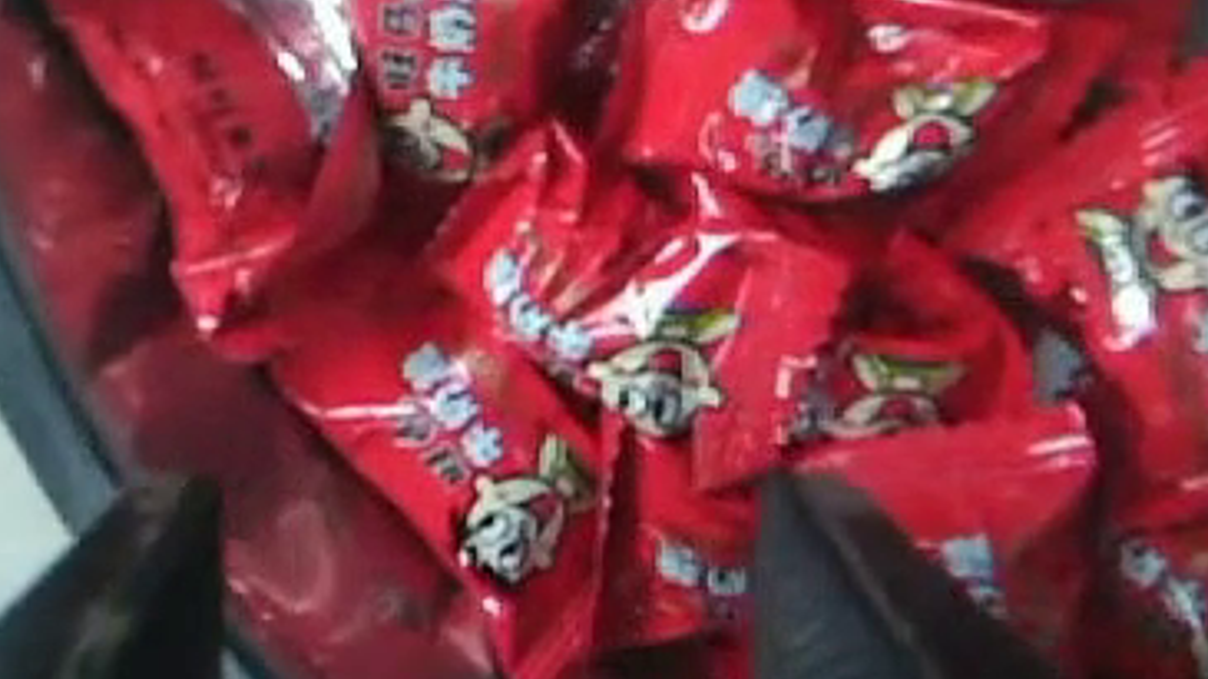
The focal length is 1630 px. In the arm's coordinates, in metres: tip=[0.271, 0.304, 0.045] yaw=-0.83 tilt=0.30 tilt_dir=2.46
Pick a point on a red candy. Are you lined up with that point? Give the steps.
Red candy: at (448, 422)
Where the gripper would land: (589, 373)
Offset right in the picture ≈ -0.014 m
Offset up in the picture ≈ -0.011 m
Picture right, in the arm's axes = (cos(yaw), sin(yaw)) = (cos(-0.83), sin(-0.83)) = (0.675, -0.738)
Picture up, in the arm's axes = (-sin(yaw), cos(yaw)) = (0.738, 0.675)
Move = offset right × picture right + offset up × picture up = -0.014 × (0.675, -0.738) + (-0.011) × (0.738, 0.675) = (-0.018, 0.003) m
Goal = tip + move = (0.271, 0.304) + (-0.018, 0.003) = (0.253, 0.307) m
Distance to move = √((-0.018)² + 0.003²) = 0.018 m
Lined up (within 0.02 m)? 0.018 < 0.02, so yes
